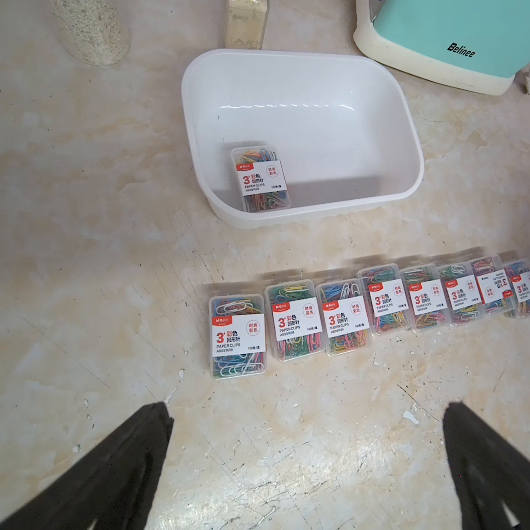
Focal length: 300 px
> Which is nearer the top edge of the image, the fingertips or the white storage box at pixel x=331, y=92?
The white storage box at pixel x=331, y=92 is nearer the top of the image than the fingertips.
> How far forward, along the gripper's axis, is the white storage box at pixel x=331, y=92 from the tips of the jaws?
35.0 cm in the pointing direction.
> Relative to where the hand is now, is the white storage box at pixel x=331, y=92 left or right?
Right, that's it.
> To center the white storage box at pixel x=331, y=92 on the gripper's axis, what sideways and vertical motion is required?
Go 4.0 cm right and 9.1 cm up.
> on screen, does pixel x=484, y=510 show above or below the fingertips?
Pixel x=484, y=510 appears below the fingertips in the picture.
